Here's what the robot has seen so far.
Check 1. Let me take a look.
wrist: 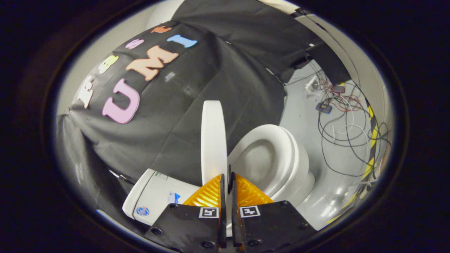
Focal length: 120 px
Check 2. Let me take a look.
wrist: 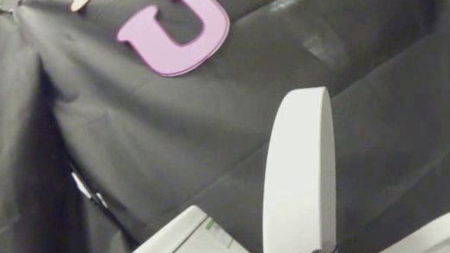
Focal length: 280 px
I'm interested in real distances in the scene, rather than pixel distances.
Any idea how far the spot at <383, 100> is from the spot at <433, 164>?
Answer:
10.2 inches
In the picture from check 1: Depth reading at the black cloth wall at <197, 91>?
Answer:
27.4 inches
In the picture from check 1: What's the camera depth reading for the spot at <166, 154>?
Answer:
23.8 inches
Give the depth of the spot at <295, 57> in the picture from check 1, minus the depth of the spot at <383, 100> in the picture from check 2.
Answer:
4.7 inches
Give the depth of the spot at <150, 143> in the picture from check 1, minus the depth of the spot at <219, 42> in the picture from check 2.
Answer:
-5.9 inches
